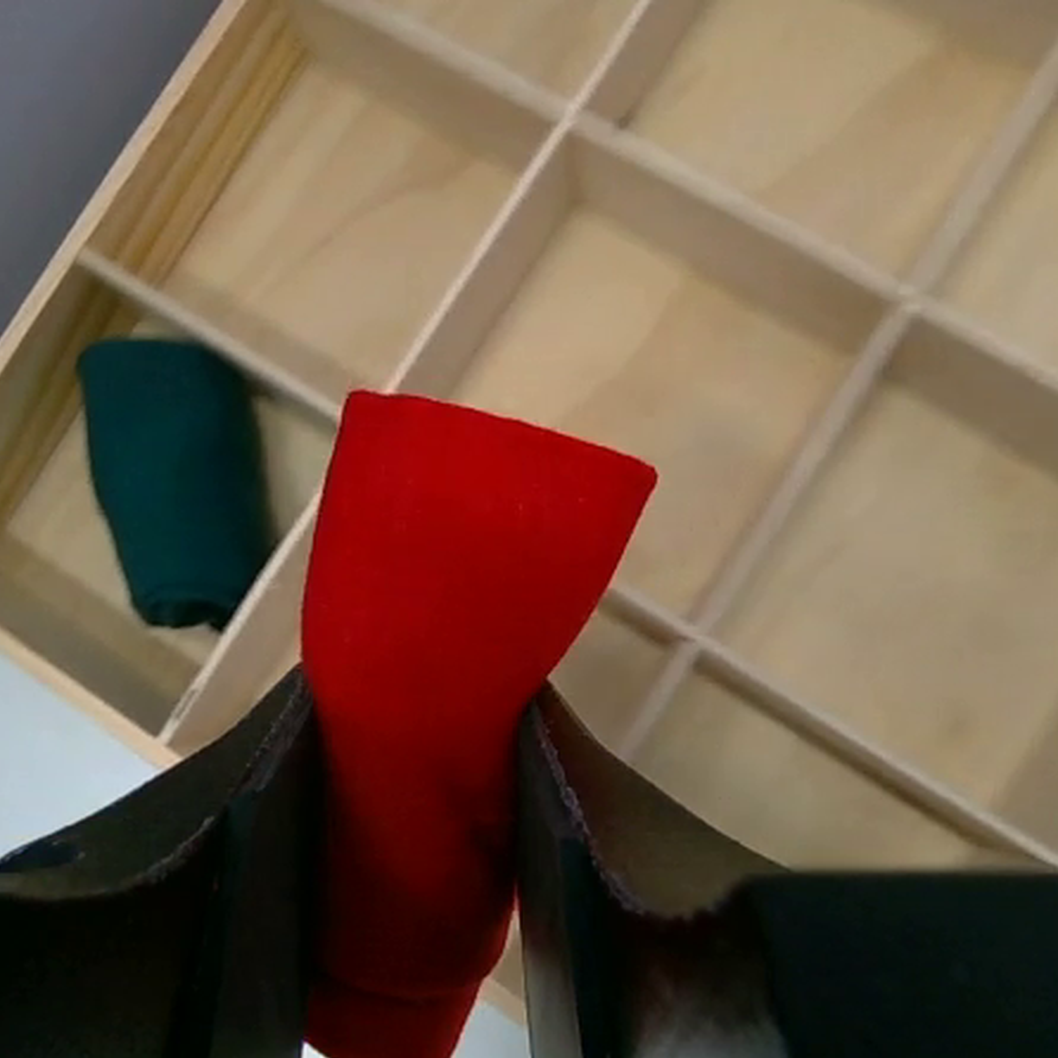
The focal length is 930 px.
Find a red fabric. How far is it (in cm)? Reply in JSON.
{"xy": [473, 527], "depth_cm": 11.8}
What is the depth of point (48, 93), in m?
0.30
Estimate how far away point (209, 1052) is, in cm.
7.9
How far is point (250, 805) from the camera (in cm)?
9.1
